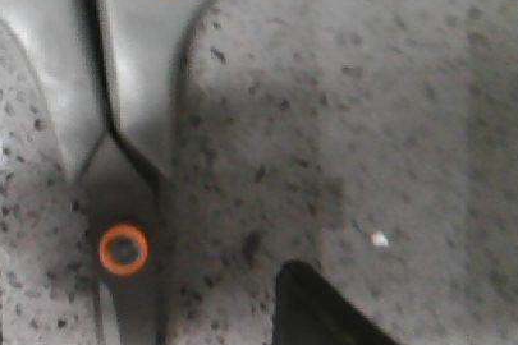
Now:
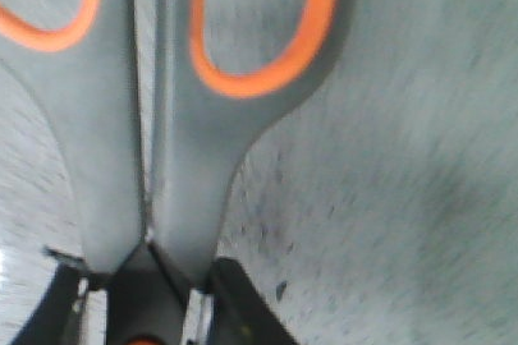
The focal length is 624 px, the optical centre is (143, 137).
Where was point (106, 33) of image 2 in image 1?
moved
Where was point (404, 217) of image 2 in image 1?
[461, 86]
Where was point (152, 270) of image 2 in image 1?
moved
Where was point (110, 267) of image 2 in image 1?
moved
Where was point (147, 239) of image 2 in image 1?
moved
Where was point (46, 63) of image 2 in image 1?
moved
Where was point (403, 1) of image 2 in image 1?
out of view
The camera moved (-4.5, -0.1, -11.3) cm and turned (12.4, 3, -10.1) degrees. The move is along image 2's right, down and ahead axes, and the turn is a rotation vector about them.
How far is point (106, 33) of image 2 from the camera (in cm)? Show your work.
Match in image 1: it moved, so can't triangulate
Depth ≈ 8.9 cm
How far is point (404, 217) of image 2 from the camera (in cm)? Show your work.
Match in image 1: (461, 86)
Lens distortion: small
Corrected for the turn = (461, 86) rotated by (-12.4, -3, 10.1) degrees = (417, 274)
Disparity in y = 274 − 217 = 57 px
Pixels from centre = 274 − 137 = 137 px
Depth = (focal length × move down − pixels from centre × move ahead) ÷ disparity = (624 × (-0.1) − 137 × (-11.3)) ÷ 57 = (-62.4 − (-1548.1)) ÷ 57 = 1485.7 ÷ 57 = 26.1 cm
